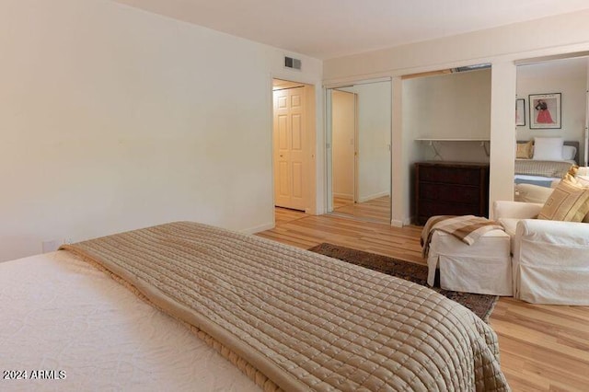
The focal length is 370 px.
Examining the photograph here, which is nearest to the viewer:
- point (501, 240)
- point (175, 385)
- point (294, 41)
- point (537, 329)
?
point (175, 385)

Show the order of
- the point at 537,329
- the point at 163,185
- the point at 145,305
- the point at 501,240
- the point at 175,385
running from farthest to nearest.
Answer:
1. the point at 163,185
2. the point at 501,240
3. the point at 537,329
4. the point at 145,305
5. the point at 175,385

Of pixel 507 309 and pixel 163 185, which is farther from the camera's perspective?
pixel 163 185

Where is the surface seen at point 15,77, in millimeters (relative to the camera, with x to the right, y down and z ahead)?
(-2074, -878, 2783)

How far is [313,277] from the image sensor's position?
4.52ft

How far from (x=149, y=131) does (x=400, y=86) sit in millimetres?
3182

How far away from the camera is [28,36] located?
9.29ft

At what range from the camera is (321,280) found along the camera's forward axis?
135 cm

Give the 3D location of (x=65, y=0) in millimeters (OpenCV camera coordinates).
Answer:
(-1833, -1568, 3004)

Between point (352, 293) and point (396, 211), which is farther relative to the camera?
point (396, 211)

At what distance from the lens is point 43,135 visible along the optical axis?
116 inches

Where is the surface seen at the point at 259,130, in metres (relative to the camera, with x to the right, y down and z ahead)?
(-0.44, -0.84, 4.77)

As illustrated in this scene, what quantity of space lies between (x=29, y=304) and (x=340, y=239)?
354 cm

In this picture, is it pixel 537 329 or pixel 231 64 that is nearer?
pixel 537 329

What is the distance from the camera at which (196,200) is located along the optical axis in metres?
4.10

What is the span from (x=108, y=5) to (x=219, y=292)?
10.2 ft

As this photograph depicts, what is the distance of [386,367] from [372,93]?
21.3ft

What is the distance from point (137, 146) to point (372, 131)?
4.55 meters

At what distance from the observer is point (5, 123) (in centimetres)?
275

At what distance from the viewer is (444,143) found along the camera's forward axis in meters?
5.39

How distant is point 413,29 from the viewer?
13.7ft

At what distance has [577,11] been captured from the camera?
11.9 feet

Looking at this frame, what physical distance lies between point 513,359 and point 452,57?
3.54m
